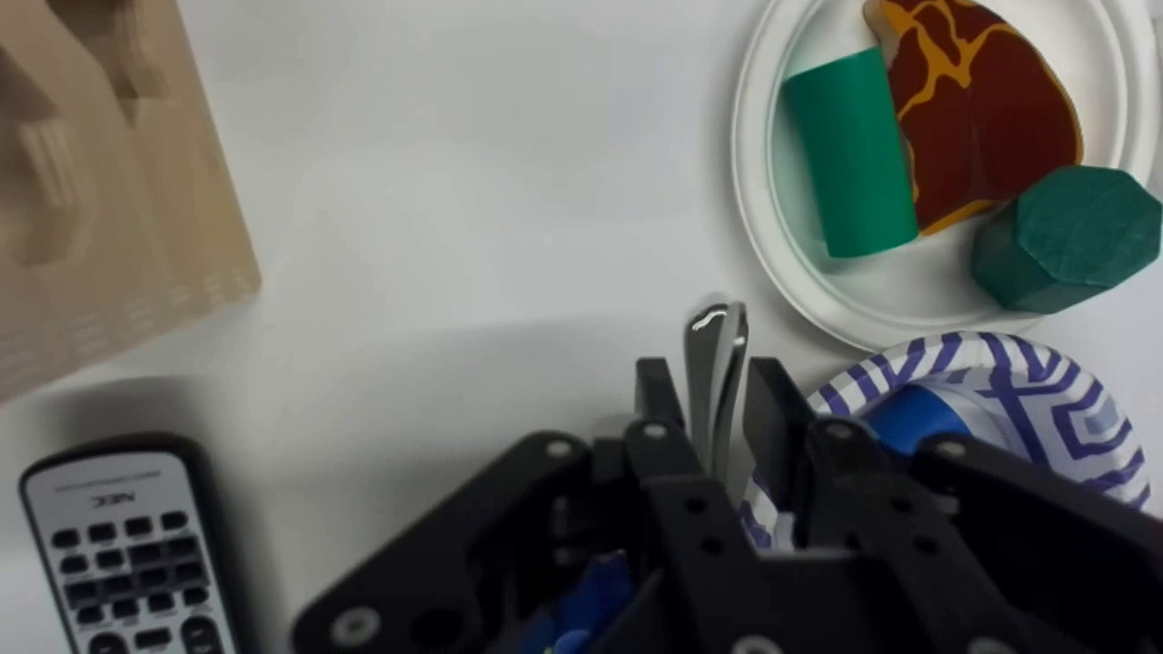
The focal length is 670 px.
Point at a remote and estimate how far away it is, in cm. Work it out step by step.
Position in the image: (128, 546)
Endpoints: (46, 579), (211, 537)
Size in the image = sqrt((211 - 46)^2 + (579 - 537)^2) = 170 px
Actual size ≈ 4.8 cm
Distance from the camera = focal length * actual size / size in the image = 670 * 4.8 / 170 = 18.9 cm
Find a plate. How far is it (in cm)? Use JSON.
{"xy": [808, 282], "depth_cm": 22.7}
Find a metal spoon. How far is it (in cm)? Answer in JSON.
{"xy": [701, 368], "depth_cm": 23.8}
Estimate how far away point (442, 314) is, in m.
0.224
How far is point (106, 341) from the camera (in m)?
0.131
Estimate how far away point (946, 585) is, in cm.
7.9
